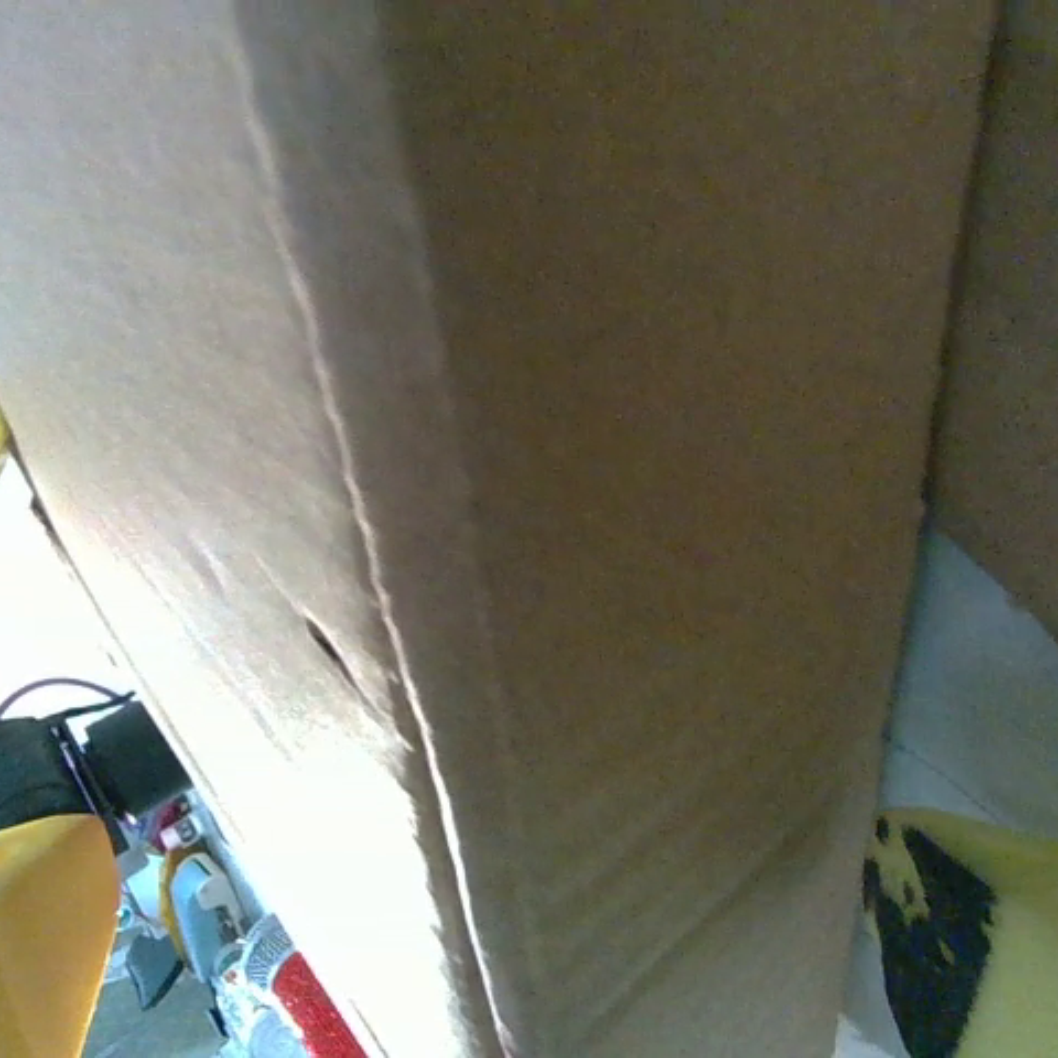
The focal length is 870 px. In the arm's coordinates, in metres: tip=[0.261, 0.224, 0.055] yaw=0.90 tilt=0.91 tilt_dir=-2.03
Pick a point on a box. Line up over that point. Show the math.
Box: at (461, 362)
Spot straight below the gripper: (757, 662)
Gap right in the picture: about 0.009 m (as if seen from straight overhead; perspective puts the point's pixel left of the landing spot)
Gap up in the picture: about 0.063 m
Picture right, in the arm's axes = (cos(yaw), sin(yaw)) = (cos(0.90), sin(0.90)) = (0.622, 0.783)
Picture up, in the arm's axes = (-sin(yaw), cos(yaw)) = (-0.783, 0.622)
Move = gap right * picture right + gap up * picture up = 0.009 * (0.622, 0.783) + 0.063 * (-0.783, 0.622) = (-0.044, 0.046) m
New position = tip + move = (0.261, 0.224) + (-0.044, 0.046) = (0.217, 0.270) m
Distance to move = sqrt((-0.044)^2 + 0.046^2) = 0.064 m
Lined up already (within 0.02 m)? 0.064 >= 0.02, so no
